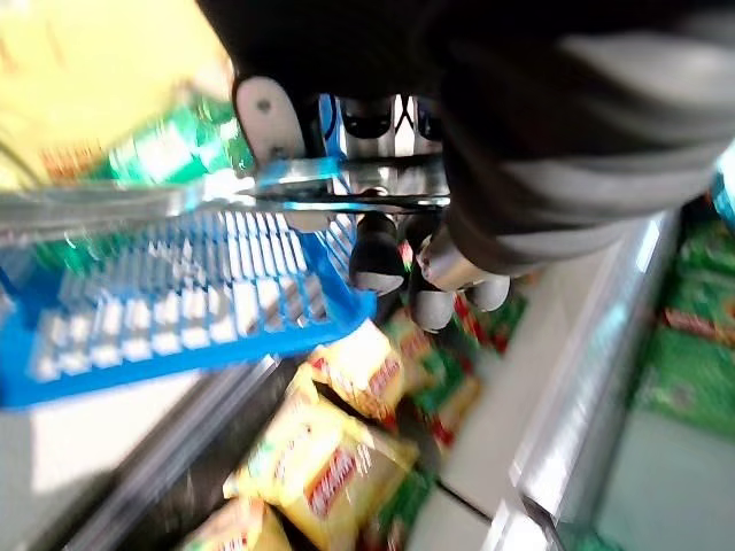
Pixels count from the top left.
From where the picture was taken, the spot at pixel x=626, y=82 is about 4.1 centimetres away.
The z-distance from the camera to the spot at pixel x=516, y=231 is 6.7 centimetres.
Along the camera's viewing axis, the spot at pixel x=379, y=51 is 6.4 centimetres out.
